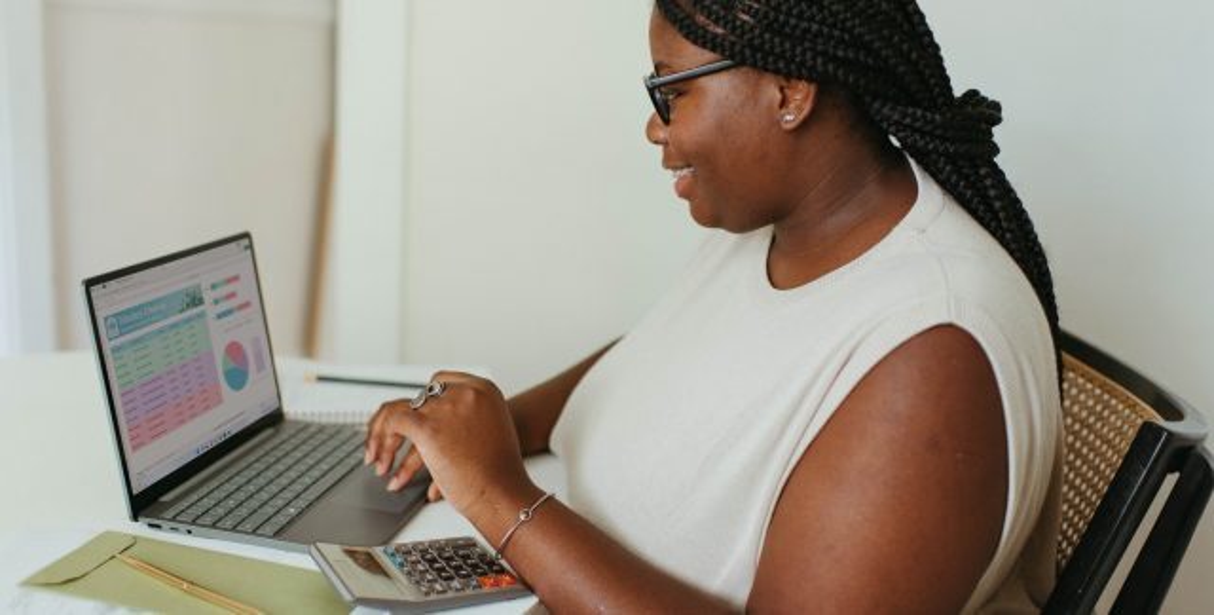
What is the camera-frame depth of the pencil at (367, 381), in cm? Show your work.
Edges: (308, 377), (425, 386)
Physical span across the view ≈ 16.3 cm
Span in pixels = sqrt((425 - 308)^2 + (386 - 377)^2) = 117 px
Focal length ≈ 1120 px
Depth = focal length * physical span / span in pixels = 1120 * 16.3 / 117 = 156.0 cm
